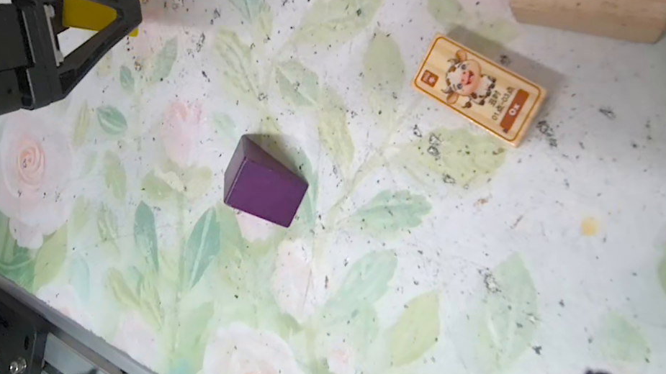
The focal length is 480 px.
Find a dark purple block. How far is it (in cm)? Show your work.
Location: (264, 191)
Edges: (228, 166), (301, 201)
Size in the image = √((301 − 228)² + (201 − 166)²) = 81 px
Physical size ≈ 4.6 cm
Distance = focal length × physical size ÷ size in the image = 480 × 4.6 ÷ 81 = 27.3 cm
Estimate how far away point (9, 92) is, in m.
0.220
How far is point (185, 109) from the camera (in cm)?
33.6
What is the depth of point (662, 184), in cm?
20.8
